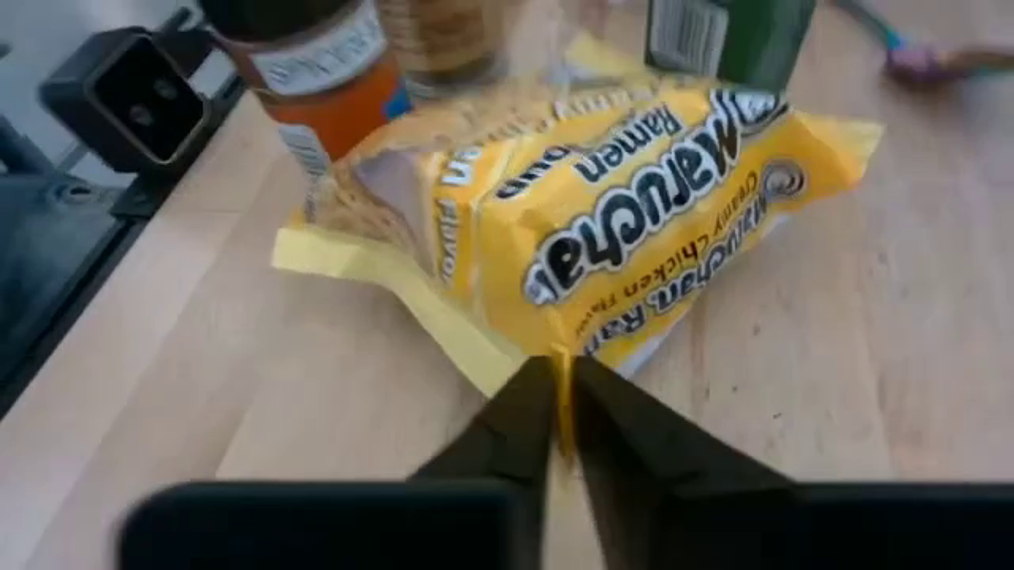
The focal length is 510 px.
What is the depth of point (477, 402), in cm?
15.4
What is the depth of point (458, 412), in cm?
15.3
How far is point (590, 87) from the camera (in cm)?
14.1
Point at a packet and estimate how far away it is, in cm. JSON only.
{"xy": [561, 224], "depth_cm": 10.9}
